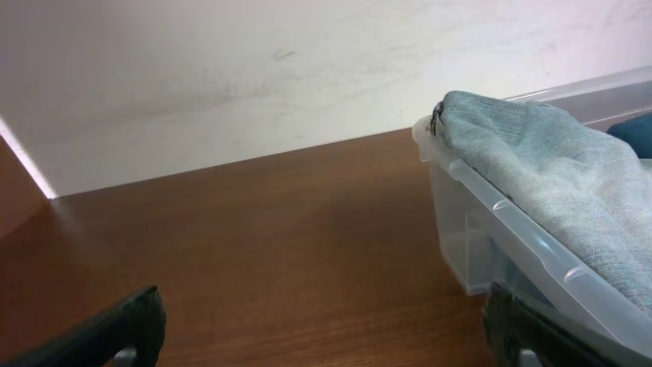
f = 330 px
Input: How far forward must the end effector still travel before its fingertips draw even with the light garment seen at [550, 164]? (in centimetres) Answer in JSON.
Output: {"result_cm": 11.6}
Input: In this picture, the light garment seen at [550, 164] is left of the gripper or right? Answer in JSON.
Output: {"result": "right"}
